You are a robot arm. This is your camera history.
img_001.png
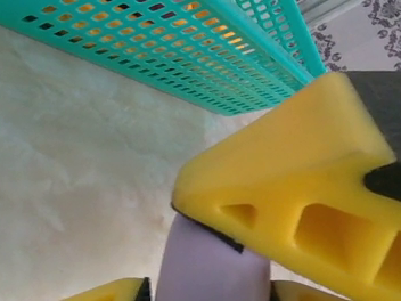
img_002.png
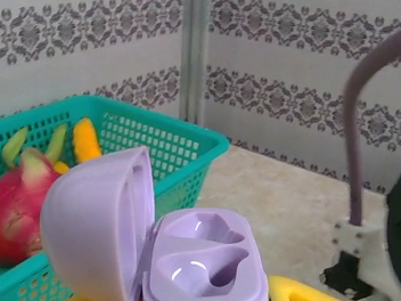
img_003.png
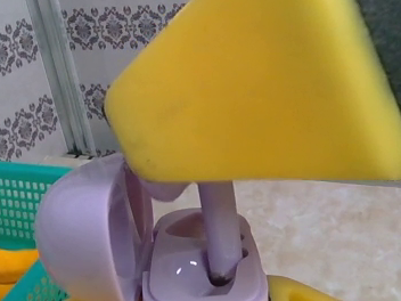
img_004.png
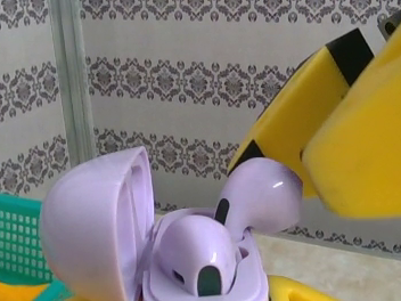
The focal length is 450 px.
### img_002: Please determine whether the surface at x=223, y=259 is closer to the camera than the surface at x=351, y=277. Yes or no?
Yes

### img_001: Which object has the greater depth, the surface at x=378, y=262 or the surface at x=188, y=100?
The surface at x=188, y=100 is the farther one.

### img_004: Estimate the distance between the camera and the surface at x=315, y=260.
It's 24.2 inches away.

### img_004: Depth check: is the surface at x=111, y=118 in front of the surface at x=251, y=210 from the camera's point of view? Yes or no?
No

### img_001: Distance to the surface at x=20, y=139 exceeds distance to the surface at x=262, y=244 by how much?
I'd say 5.4 inches.

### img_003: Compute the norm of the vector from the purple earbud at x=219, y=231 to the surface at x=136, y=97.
Around 1.1 inches, point to point.

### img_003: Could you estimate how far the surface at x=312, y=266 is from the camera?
19.6 inches.

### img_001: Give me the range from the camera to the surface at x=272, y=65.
Depth: 11.8 inches.

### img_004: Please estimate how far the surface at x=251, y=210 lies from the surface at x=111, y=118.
~29.5 inches

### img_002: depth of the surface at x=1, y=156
Approximately 21.5 inches.

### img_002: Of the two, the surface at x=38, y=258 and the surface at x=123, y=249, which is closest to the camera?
The surface at x=123, y=249 is in front.

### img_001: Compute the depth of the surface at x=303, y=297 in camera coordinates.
It's roughly 3.1 inches from the lens.

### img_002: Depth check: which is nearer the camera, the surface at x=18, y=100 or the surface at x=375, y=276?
The surface at x=375, y=276 sits closer.

